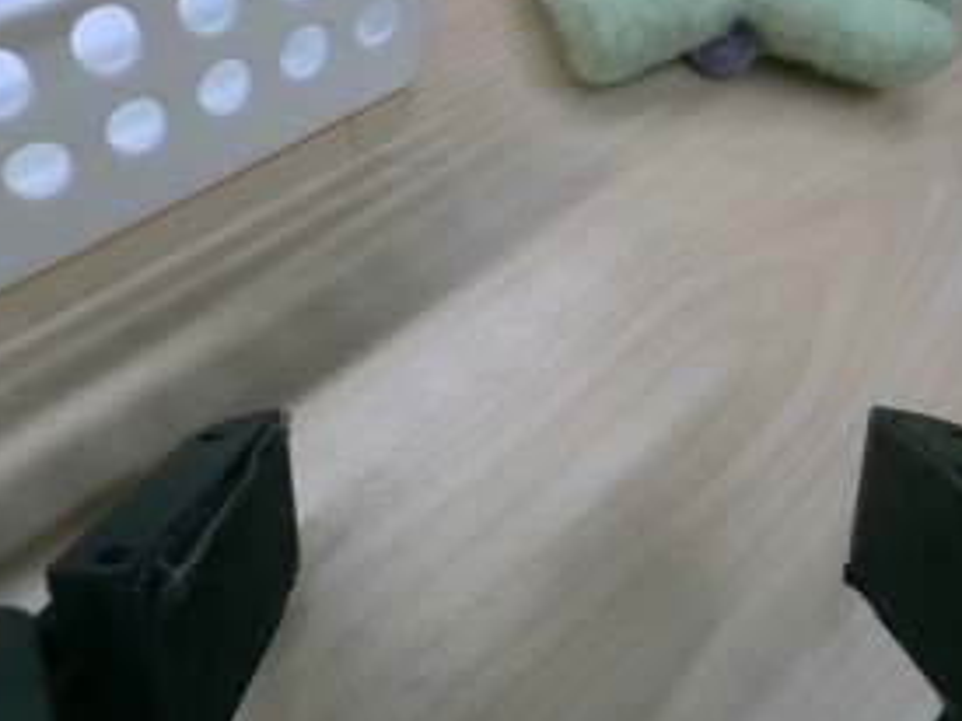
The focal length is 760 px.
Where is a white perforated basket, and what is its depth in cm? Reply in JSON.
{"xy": [8, 106], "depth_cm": 9.6}
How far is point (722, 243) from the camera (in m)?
0.15
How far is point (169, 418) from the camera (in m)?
0.12
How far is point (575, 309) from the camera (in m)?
0.14
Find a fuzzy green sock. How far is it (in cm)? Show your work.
Location: (865, 26)
Endpoints: (561, 31), (956, 31)
Apparent span = 956 - 561 = 395 px
True span ≈ 8.6 cm
Depth = focal length * true span / apparent span = 760 * 8.6 / 395 = 16.5 cm
